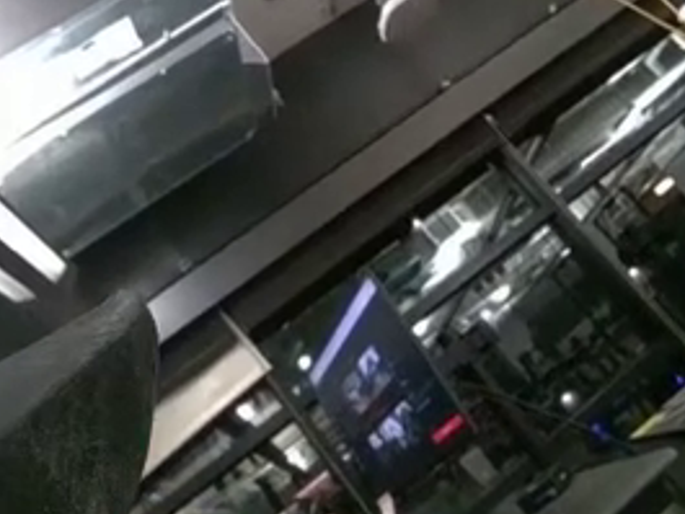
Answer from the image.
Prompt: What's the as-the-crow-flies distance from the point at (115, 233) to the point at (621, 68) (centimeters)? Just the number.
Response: 243.0

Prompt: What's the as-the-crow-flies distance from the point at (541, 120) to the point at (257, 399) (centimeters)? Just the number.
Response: 176.4

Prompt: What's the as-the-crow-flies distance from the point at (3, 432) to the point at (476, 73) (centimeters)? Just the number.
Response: 373.7

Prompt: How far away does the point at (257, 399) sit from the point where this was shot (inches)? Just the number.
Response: 144.1

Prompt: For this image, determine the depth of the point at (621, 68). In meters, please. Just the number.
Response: 3.853

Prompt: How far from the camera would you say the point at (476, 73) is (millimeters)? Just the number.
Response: 3659

